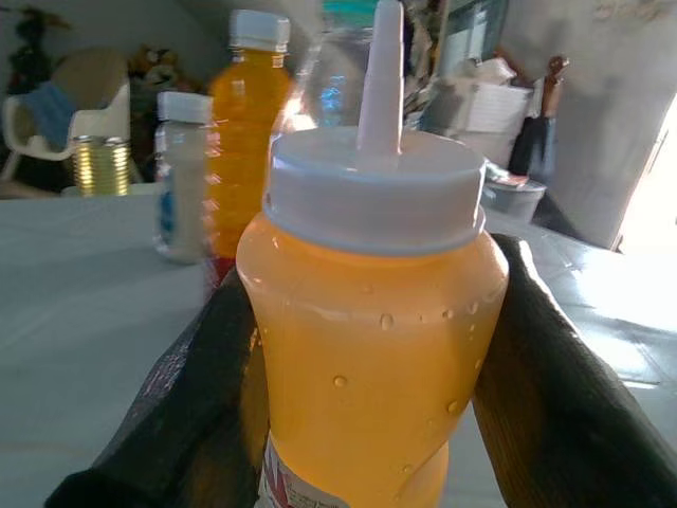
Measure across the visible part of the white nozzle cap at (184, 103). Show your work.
Real span ≈ 2.0 cm
Edge pixels: (183, 121), (185, 93)
Span in the image = √((185 − 183)² + (121 − 93)²) = 28 px
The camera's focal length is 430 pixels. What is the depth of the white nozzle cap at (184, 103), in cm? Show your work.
Depth = focal length × real span / span in the image = 430 × 2.0 / 28 = 30.7 cm
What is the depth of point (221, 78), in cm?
23.2
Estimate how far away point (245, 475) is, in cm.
6.5
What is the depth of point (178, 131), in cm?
31.7
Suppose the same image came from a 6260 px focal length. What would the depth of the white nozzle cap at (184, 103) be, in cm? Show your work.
Depth = focal length × real span / span in the image = 6260 × 2.0 / 28 = 447.1 cm
